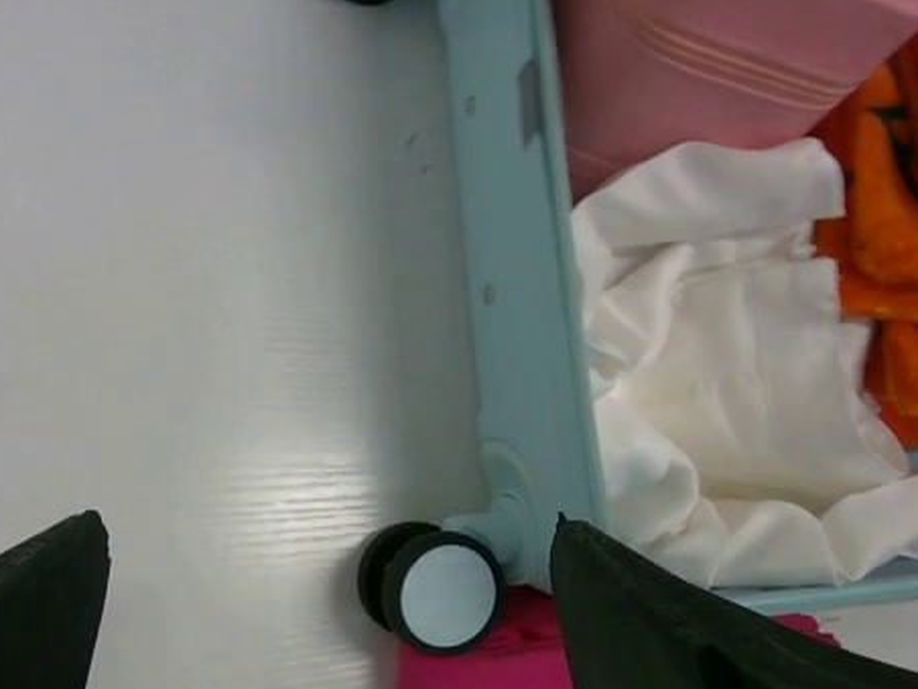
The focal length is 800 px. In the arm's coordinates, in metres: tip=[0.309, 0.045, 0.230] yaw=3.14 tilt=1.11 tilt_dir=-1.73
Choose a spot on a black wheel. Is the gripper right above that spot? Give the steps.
Black wheel: pixel (433, 584)
Going straight down, the gripper lands at: (204, 581)
Error right in the picture ~ 0.093 m
Error up in the picture ~ -0.002 m
Picture right, in the arm's axes = (cos(yaw), sin(yaw)) = (cos(3.14), sin(3.14)) = (-1.000, 0.002)
Picture up, in the arm's axes = (-sin(yaw), cos(yaw)) = (-0.002, -1.000)
Move = error right * picture right + error up * picture up = 0.093 * (-1.000, 0.002) + (-0.002) * (-0.002, -1.000) = (-0.093, 0.002) m
Goal = tip + move = (0.309, 0.045) + (-0.093, 0.002) = (0.216, 0.047) m
Distance to move = sqrt((-0.093)**2 + 0.002**2) = 0.093 m
Lined up (within 0.02 m)? 0.093 >= 0.02, so no
